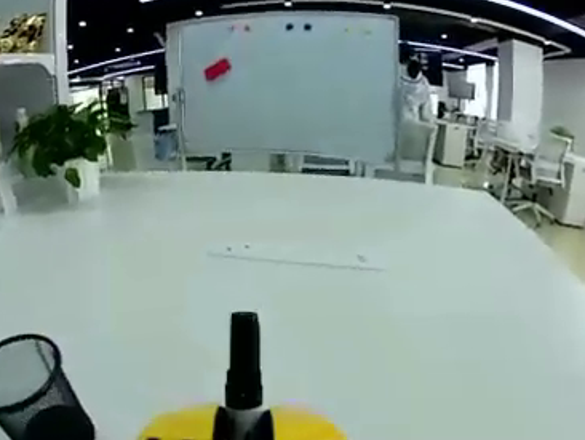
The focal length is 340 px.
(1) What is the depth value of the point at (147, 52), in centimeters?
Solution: 478.6
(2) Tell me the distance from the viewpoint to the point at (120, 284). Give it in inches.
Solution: 18.2
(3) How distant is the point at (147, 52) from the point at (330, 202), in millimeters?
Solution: 5442
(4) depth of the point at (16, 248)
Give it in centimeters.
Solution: 56.3
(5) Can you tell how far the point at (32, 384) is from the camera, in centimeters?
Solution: 20.3
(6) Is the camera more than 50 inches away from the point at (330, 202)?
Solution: No.
